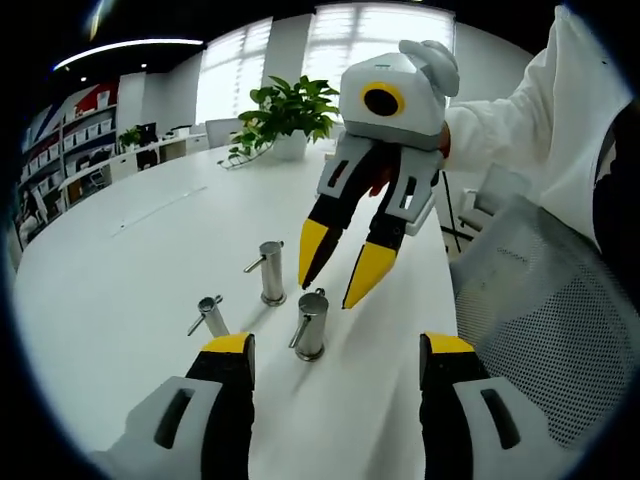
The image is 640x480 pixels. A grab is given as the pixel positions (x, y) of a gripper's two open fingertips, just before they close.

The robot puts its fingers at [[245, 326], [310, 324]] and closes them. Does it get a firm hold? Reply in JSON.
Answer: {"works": false, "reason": "finger_hits_object"}

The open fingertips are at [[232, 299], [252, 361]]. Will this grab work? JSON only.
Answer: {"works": false, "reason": "misses"}

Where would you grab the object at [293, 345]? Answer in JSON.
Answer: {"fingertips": [[279, 329], [339, 332]]}

